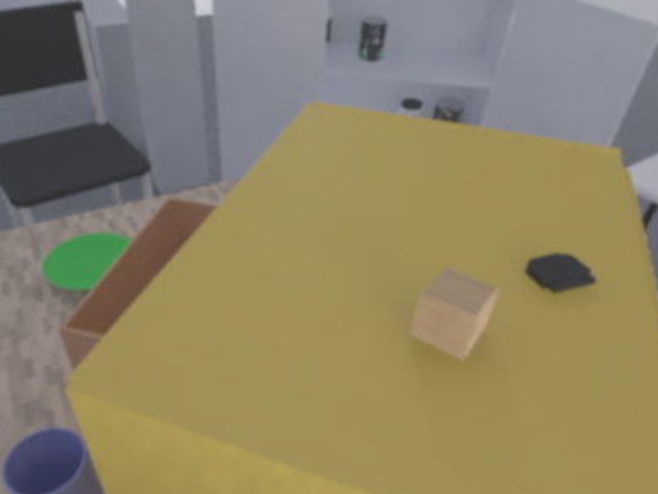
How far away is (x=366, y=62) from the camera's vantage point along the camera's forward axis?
1702 mm

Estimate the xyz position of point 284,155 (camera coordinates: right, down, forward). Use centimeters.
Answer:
(-3.9, -7.6, 46.6)

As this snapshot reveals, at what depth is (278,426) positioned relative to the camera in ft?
0.796

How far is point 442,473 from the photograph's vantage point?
0.232 meters

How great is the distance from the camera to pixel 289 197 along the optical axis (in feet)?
1.350

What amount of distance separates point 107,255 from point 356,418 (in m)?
0.905

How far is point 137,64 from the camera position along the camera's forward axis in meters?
2.188

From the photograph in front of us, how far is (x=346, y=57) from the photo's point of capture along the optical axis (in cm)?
173.2

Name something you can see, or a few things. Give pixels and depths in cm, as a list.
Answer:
- plate (82, 260): 101.3 cm
- plug (559, 271): 34.7 cm
- block (452, 311): 27.6 cm
- mug (47, 473): 61.5 cm

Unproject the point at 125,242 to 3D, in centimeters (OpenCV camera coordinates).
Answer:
(-40.8, -1.0, 104.6)

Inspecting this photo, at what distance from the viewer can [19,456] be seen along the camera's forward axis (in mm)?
566

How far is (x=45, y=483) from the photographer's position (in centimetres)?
62.0
